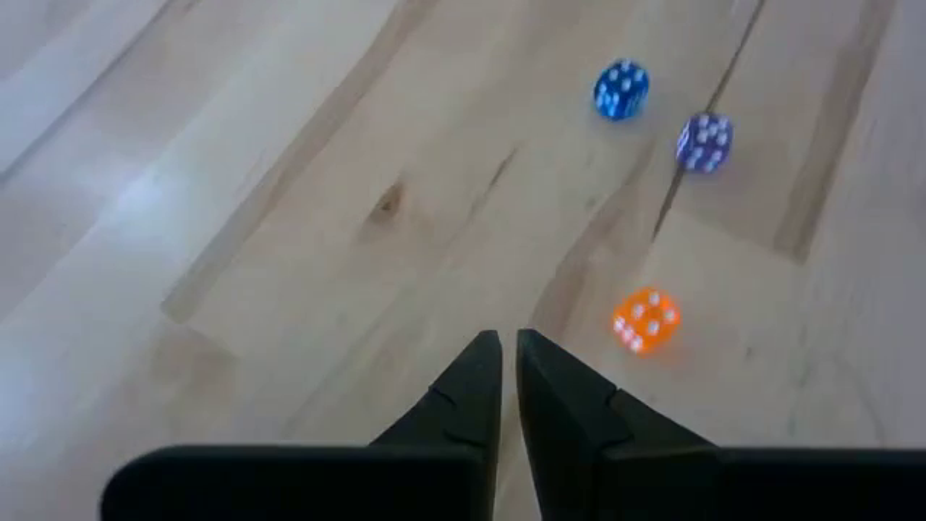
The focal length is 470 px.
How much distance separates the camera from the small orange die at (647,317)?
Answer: 13.1 cm
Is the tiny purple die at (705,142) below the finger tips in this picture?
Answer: no
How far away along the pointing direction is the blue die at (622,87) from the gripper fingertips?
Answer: 7.3 cm
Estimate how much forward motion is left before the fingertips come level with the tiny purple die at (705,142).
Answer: 5.7 cm
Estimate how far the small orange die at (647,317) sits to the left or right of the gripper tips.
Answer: right by 4.0 cm
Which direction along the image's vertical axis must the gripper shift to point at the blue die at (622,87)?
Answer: up
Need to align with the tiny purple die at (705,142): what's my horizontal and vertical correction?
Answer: right by 6.6 cm; up by 4.1 cm
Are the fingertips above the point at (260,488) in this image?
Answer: yes
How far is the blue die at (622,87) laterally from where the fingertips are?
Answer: right by 4.2 cm
